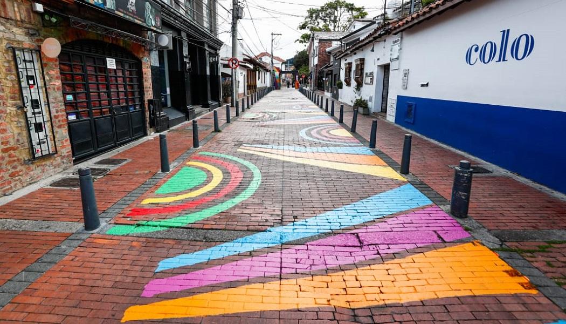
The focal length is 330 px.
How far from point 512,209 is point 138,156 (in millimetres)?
8166

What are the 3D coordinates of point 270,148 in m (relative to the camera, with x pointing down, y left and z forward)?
(-0.41, 0.38, 9.76)

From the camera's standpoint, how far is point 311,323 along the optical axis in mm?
2887

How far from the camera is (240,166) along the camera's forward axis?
7.73 m

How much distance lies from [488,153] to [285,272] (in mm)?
6676

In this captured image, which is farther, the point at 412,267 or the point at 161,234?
the point at 161,234

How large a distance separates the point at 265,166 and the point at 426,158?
13.7 ft

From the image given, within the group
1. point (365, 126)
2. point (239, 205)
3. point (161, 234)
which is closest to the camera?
point (161, 234)

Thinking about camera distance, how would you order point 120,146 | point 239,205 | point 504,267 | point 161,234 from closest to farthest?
point 504,267 → point 161,234 → point 239,205 → point 120,146

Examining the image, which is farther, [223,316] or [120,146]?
[120,146]

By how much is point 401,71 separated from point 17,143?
42.9ft

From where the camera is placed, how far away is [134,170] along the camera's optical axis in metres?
7.35

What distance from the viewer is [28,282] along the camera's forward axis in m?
3.43

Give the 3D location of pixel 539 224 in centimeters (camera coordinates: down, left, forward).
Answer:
(89, -366, 468)

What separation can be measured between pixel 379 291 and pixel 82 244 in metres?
3.64

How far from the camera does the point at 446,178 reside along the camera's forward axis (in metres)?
6.83

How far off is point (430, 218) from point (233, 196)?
10.7 ft

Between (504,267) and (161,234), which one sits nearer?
(504,267)

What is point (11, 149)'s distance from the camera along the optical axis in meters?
5.79

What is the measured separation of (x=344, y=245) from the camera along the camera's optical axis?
420cm

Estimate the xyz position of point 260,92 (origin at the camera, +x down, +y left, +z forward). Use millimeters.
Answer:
(-7846, 2595, 37188)

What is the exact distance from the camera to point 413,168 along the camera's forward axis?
7.58 metres

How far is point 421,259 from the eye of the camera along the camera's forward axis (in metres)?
3.87
